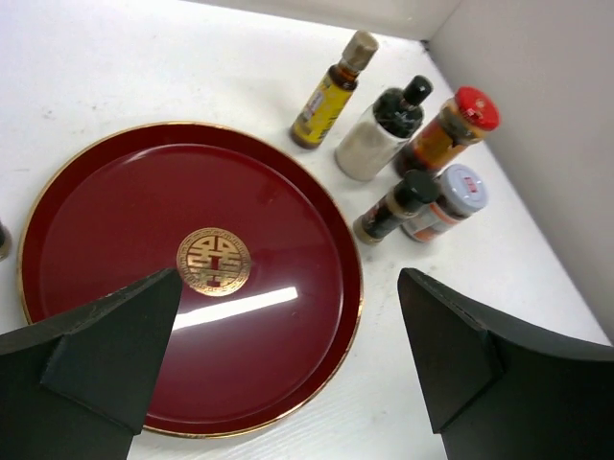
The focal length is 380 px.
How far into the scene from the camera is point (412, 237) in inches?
19.26

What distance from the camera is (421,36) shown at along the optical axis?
805mm

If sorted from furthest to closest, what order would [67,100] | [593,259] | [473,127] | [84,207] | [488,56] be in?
[488,56] > [593,259] > [473,127] > [67,100] > [84,207]

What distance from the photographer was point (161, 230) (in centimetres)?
35.2

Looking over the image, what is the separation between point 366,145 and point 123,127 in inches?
10.71

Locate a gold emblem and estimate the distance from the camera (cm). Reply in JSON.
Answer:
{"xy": [213, 261], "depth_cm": 35.9}

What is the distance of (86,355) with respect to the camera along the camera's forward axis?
0.283 ft

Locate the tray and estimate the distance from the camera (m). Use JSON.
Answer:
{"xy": [115, 220], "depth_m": 0.337}

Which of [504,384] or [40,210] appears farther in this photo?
[40,210]

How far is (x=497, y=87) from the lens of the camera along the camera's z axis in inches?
28.08

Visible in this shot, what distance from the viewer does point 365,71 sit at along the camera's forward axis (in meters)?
0.633

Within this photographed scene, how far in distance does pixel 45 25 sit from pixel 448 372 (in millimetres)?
516

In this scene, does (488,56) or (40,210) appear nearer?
(40,210)

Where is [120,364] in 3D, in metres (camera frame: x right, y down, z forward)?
(-0.050, 0.036, 0.102)

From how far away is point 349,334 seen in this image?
361 mm

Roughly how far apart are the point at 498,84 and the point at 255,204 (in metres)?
0.585

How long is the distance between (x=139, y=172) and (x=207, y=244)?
0.101 metres

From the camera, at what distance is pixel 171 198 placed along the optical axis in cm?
37.1

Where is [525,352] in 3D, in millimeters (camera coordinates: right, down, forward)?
(41, 21, 67)
